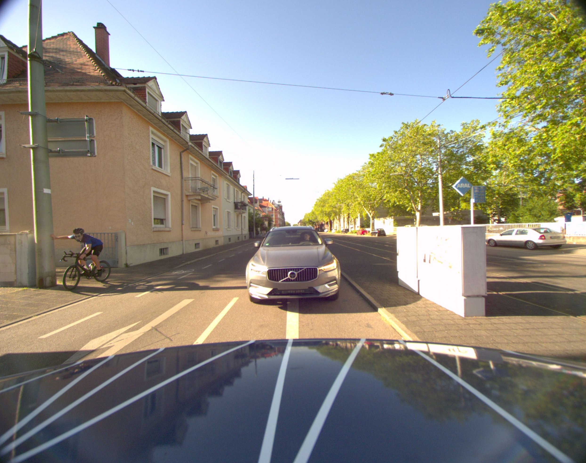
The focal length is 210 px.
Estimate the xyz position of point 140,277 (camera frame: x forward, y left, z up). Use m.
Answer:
(8.09, 5.84, -1.76)

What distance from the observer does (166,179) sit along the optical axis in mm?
12234

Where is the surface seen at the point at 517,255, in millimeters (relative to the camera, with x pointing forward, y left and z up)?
(11707, -12102, -1272)

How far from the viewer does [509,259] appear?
31.2 ft

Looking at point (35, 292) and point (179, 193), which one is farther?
point (179, 193)

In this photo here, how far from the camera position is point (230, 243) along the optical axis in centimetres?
2432

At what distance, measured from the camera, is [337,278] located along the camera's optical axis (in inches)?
164

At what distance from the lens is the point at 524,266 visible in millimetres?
7952

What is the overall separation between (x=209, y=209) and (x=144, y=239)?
852 cm

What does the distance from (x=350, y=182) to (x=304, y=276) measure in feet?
142

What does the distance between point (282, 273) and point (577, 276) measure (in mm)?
8652

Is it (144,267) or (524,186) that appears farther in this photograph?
(524,186)

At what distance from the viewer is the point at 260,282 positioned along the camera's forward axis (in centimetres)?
384

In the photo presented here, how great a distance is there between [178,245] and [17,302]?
8.29 m

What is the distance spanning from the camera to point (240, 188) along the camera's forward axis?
2913 cm

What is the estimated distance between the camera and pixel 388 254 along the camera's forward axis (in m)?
12.3

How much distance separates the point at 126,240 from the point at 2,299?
429 cm

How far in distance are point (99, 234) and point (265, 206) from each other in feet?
231

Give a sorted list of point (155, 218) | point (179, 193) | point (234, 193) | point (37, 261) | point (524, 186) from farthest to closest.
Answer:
point (524, 186) → point (234, 193) → point (179, 193) → point (155, 218) → point (37, 261)

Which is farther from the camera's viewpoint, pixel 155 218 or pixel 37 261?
pixel 155 218

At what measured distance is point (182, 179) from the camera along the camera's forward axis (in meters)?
14.0

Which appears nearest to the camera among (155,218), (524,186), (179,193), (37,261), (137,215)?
(37,261)

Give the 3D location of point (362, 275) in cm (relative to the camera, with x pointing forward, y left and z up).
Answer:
(704, -228, -143)
